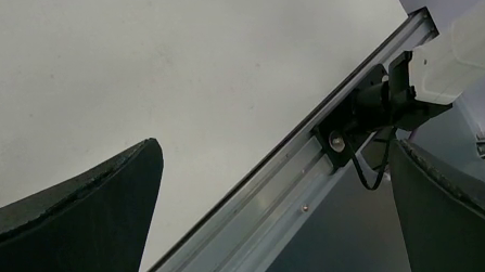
[request] How should I move, left or right, to get my gripper in line with the metal rail located at [304, 171]?
[reply] right
[request] How far forward of the tool tip is the metal rail located at [304, 171], along the tool axis?
[reply] around 191 millimeters
